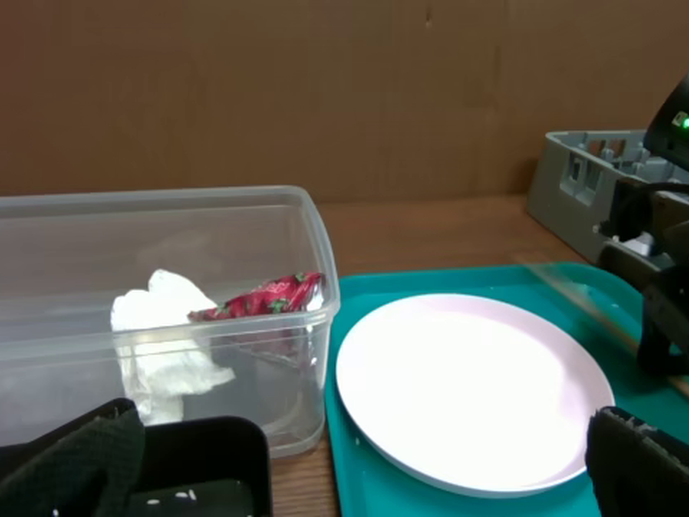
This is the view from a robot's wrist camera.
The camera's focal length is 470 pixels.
### what is distance of the white tissue at pixel <170, 371> to the camera
approximately 23.8cm

### Is the gap between the fingertips and the smaller plate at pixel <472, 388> smaller than 45cm?
yes

